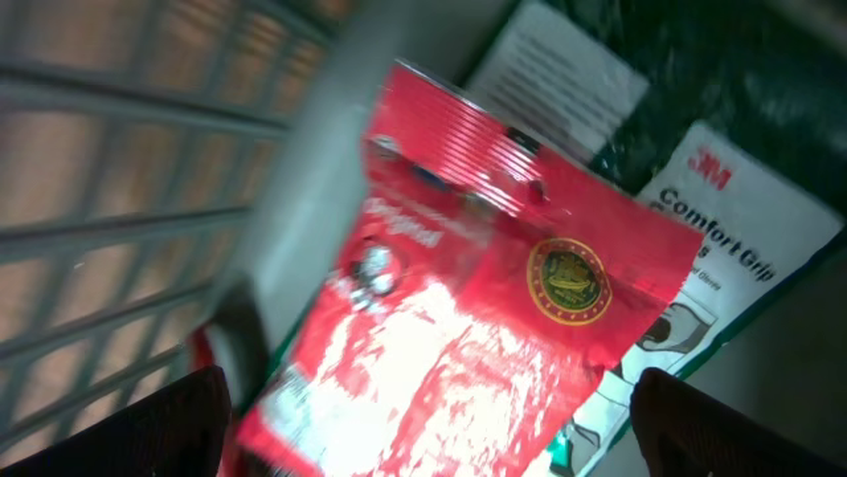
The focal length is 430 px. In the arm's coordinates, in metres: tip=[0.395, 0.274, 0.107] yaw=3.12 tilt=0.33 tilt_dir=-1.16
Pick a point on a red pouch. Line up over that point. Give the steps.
Red pouch: pixel (465, 305)
Where the gripper would land: (444, 319)
Error right in the picture ≈ 0.007 m
Error up in the picture ≈ 0.005 m
Picture right, in the arm's axes = (cos(yaw), sin(yaw)) = (cos(3.12), sin(3.12)) = (-1.000, 0.022)
Picture up, in the arm's axes = (-sin(yaw), cos(yaw)) = (-0.022, -1.000)
Move = error right · picture right + error up · picture up = 0.007 · (-1.000, 0.022) + 0.005 · (-0.022, -1.000) = (-0.007, -0.005) m
Goal = tip + move = (0.395, 0.274) + (-0.007, -0.005) = (0.388, 0.269) m
Length of the move = √((-0.007)² + (-0.005)²) = 0.009 m
Lined up to begin with (within 0.02 m)? 0.009 < 0.02, so yes
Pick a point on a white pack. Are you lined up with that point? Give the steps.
White pack: pixel (715, 252)
Where the gripper would land: (444, 319)
Error right in the picture ≈ 0.093 m
Error up in the picture ≈ 0.021 m
Picture right, in the arm's axes = (cos(yaw), sin(yaw)) = (cos(3.12), sin(3.12)) = (-1.000, 0.022)
Picture up, in the arm's axes = (-sin(yaw), cos(yaw)) = (-0.022, -1.000)
Move = error right · picture right + error up · picture up = 0.093 · (-1.000, 0.022) + 0.021 · (-0.022, -1.000) = (-0.093, -0.019) m
Goal = tip + move = (0.395, 0.274) + (-0.093, -0.019) = (0.302, 0.255) m
Length of the move = √((-0.093)² + (-0.019)²) = 0.095 m
Lined up (within 0.02 m)? 0.095 ≥ 0.02, so no
